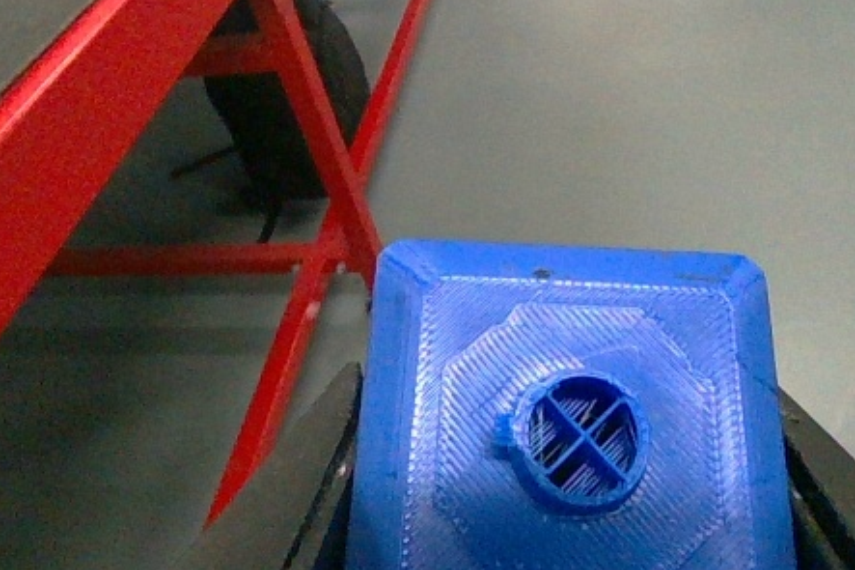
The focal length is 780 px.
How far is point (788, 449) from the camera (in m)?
0.079
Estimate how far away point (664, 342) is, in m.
0.078
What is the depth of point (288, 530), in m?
0.065
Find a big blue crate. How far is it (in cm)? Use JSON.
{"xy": [574, 462], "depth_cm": 7.3}
